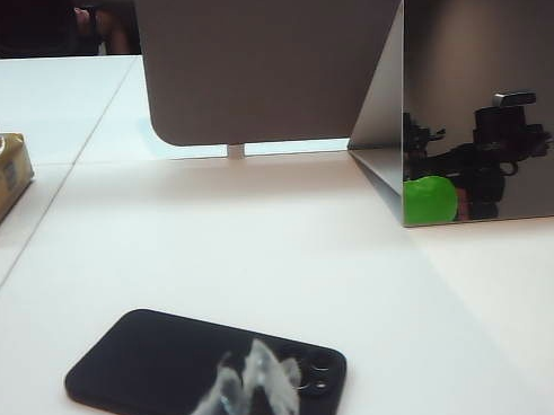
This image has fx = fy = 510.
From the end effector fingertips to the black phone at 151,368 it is 24.5 cm.
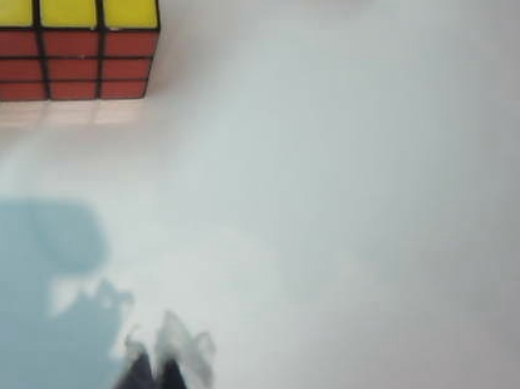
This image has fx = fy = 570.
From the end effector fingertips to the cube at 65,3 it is 12.2 cm.
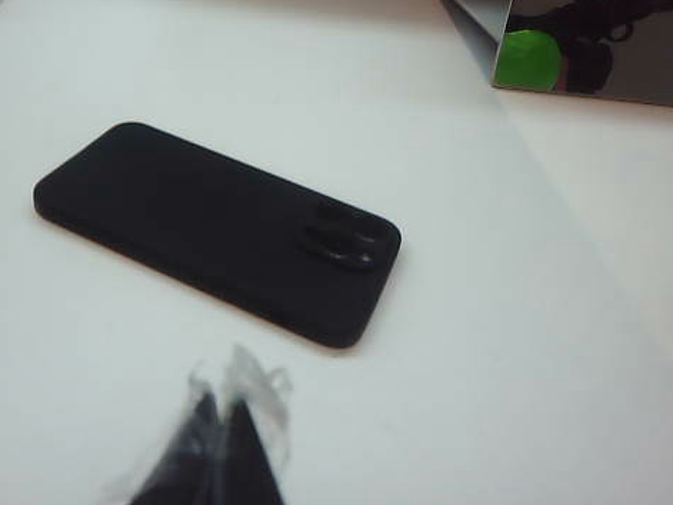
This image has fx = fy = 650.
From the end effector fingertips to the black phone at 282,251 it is 19.2 cm.
